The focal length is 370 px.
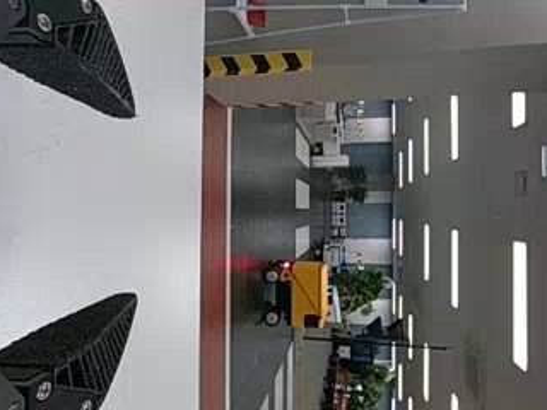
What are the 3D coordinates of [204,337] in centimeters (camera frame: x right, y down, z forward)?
(-50.4, 96.6, 271.4)

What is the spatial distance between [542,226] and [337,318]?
172.07 inches

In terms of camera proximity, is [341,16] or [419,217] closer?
[341,16]

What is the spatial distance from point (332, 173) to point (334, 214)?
157.4 centimetres

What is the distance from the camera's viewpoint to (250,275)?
400.3 cm

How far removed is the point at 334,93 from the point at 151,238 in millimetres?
2442

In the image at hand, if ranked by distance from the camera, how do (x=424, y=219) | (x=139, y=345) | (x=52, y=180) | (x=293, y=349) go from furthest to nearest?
(x=424, y=219) > (x=293, y=349) > (x=139, y=345) > (x=52, y=180)

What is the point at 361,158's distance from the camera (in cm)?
1327.0

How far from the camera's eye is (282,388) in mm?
5394

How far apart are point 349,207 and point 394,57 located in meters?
11.993

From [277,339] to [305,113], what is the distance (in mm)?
4096

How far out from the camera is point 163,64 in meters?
0.482

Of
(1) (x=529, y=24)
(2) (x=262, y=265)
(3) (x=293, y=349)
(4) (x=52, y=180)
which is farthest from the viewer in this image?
(3) (x=293, y=349)

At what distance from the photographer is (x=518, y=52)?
6.471 feet

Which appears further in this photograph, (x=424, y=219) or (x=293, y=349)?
(x=424, y=219)

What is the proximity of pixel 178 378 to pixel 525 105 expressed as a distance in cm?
420.3

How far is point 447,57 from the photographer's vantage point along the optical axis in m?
2.050

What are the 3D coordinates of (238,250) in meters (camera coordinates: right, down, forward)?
(-0.337, 0.437, 3.599)

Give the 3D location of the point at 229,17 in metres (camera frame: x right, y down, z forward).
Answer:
(-0.260, -1.120, 2.209)

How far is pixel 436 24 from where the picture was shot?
1.988 meters

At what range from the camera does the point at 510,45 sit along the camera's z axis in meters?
1.901

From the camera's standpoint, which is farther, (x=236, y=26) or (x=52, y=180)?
(x=236, y=26)

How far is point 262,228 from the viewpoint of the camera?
4.496 meters
